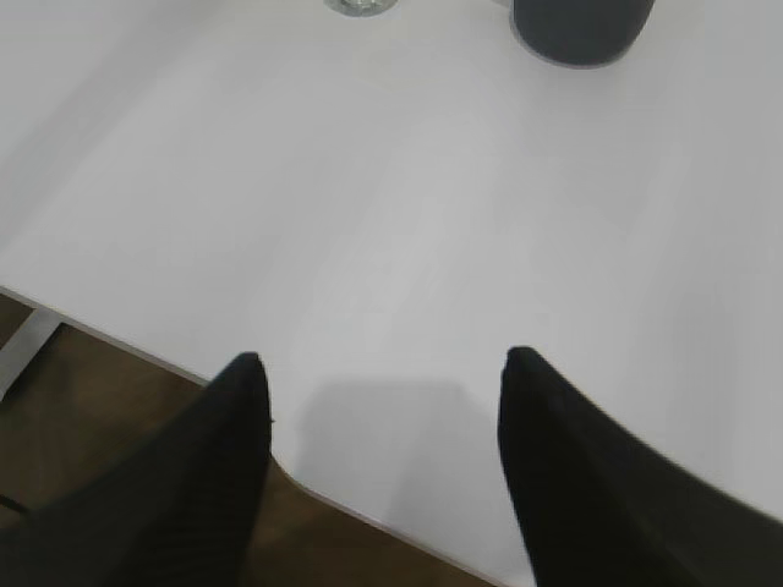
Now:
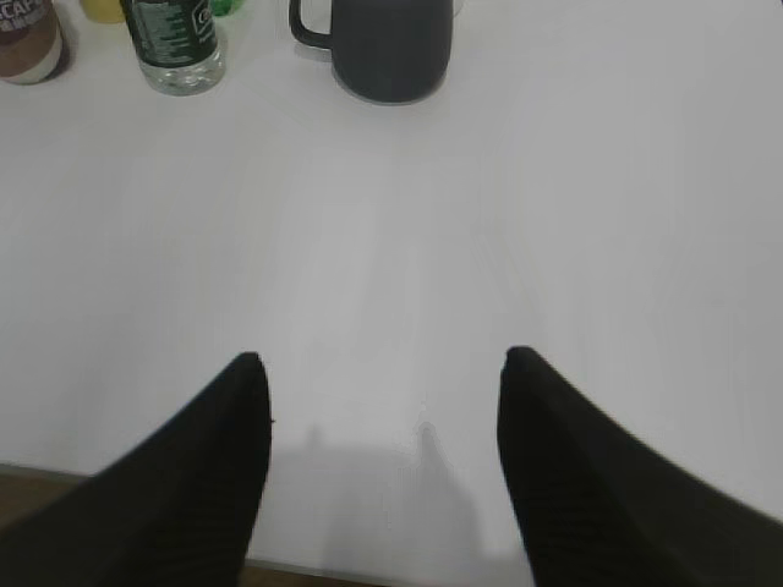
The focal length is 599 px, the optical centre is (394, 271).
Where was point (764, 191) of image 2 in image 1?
out of view
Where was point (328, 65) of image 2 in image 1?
[507, 8]
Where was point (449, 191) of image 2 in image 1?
[609, 175]
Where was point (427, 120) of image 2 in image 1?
[602, 90]
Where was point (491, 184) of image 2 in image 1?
[658, 176]
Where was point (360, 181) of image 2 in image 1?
[513, 144]
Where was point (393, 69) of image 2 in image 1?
[580, 26]
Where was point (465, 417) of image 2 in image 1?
hidden
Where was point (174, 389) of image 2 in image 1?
[288, 315]
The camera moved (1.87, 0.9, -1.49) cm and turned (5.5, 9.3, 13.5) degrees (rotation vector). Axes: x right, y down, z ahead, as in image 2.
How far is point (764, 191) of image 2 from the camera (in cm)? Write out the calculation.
Match in image 1: out of view, so can't triangulate
Depth by eye ≈ 39.2 cm
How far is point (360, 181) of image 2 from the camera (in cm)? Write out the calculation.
Match in image 1: (513, 144)
Lens distortion: small
Without the rotation = (513, 144) rotated by (-5.5, -9.3, -13.5) degrees = (389, 192)
Parallax in x = 389 - 360 = 29 px
Pixels from centre = 389 - 394 = -5 px
Depth = (focal length * move right - pixels from centre * move ahead) / parallax = (599 * 1.87 - (-5) * (-1.49)) / 29 = (1120.13 - 7.45) / 29 = 1112.68 / 29 = 38.4 cm
